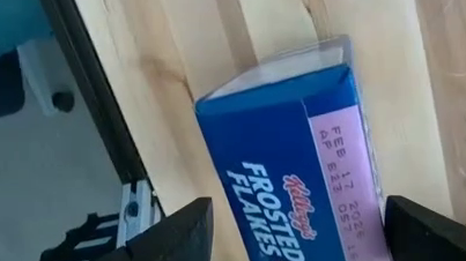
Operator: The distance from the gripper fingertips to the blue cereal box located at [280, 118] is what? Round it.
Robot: around 0.03 meters
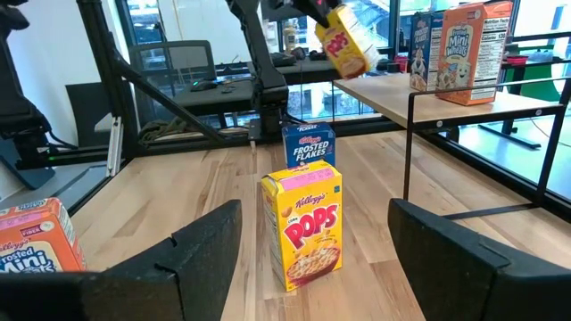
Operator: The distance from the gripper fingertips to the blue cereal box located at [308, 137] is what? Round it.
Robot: around 0.32 meters
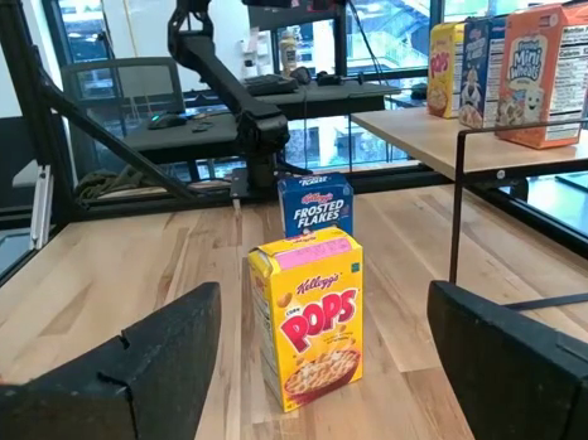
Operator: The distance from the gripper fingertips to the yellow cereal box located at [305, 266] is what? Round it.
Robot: around 0.16 meters
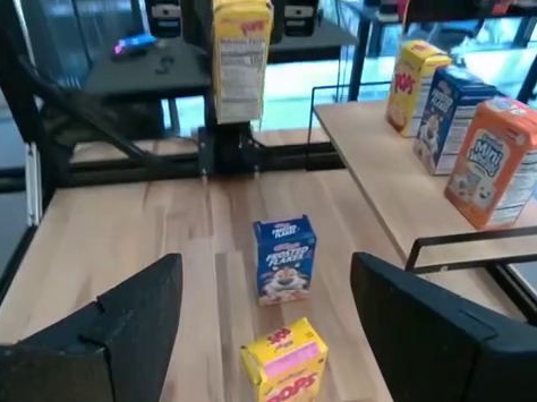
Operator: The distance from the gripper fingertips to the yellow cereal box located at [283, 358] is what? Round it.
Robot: around 0.25 meters
